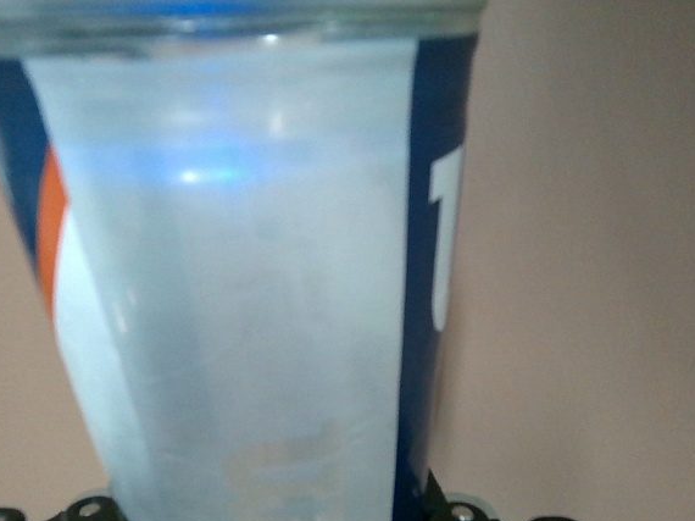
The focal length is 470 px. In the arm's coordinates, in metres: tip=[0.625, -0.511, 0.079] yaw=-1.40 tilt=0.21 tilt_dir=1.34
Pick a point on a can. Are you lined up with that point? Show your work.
Can: pixel (256, 304)
Where the gripper would land: (291, 476)
Offset right in the image ≈ 0.008 m (measured parallel to the ground, though from here the point appears left of the landing spot)
Offset up in the image ≈ 0.062 m
Image right, in the arm's axes = (cos(yaw), sin(yaw)) = (cos(-1.40), sin(-1.40)) = (0.170, -0.985)
Image up, in the arm's axes = (-sin(yaw), cos(yaw)) = (0.985, 0.170)
Move = offset right × image right + offset up × image up = 0.008 × (0.170, -0.985) + 0.062 × (0.985, 0.170) = (0.062, 0.003) m
Goal = tip + move = (0.625, -0.511) + (0.062, 0.003) = (0.687, -0.508) m
Length of the move = √(0.062² + 0.003²) = 0.062 m
Lined up (within 0.02 m)? 0.062 ≥ 0.02, so no
